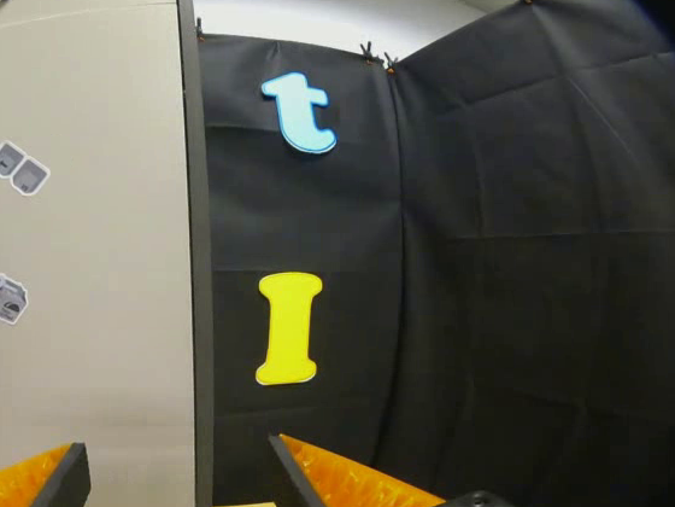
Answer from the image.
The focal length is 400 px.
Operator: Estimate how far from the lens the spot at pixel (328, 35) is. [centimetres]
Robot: Maybe 121.8 cm.
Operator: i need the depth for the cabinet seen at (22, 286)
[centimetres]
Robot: 23.8 cm, roughly.
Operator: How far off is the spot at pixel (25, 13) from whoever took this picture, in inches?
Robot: It's about 9.7 in away.
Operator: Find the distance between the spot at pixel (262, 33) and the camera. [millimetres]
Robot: The spot at pixel (262, 33) sits about 1088 mm away.
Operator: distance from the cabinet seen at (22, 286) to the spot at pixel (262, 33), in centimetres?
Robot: About 121.0 cm, straight-line.
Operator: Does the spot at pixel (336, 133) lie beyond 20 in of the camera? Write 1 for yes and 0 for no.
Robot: 1
